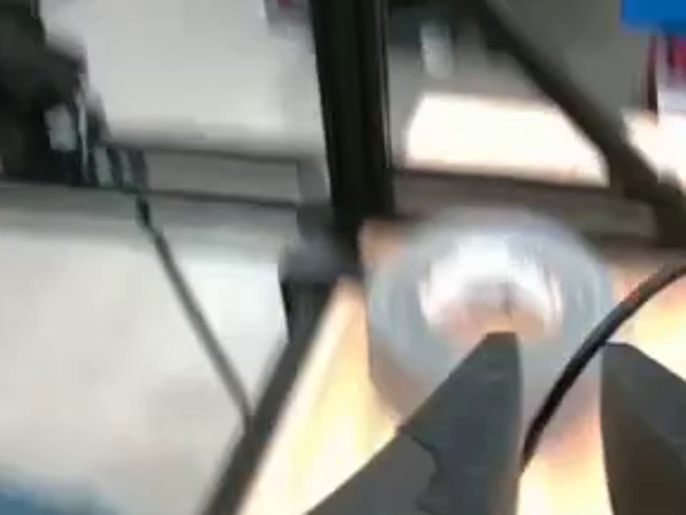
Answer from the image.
Query: What's the distance from my viewpoint to pixel (480, 426), in cm?
Result: approximately 7.5 cm
Query: If I'm looking through this camera, how far away is pixel (110, 463), in cm?
Result: approximately 135.9 cm
Query: Roughly how far is pixel (480, 480) from the tape roll at (475, 312) in the actual scene, in cm?
Result: approximately 38.0 cm
Query: Depth check: is pixel (471, 67) in front of the tape roll at (475, 312) from the camera's point of view? Answer yes or no.
Result: no
